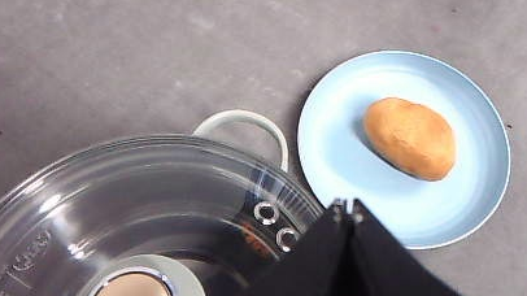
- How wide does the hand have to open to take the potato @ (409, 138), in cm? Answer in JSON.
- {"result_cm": 6.2}
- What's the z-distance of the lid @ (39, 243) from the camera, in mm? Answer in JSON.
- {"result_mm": 370}
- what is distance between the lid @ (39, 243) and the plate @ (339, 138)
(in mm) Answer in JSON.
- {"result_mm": 270}
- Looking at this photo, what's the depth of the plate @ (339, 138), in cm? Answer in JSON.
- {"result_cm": 56.1}
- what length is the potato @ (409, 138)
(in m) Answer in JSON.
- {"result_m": 0.090}
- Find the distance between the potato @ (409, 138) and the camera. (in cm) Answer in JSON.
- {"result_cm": 51.1}
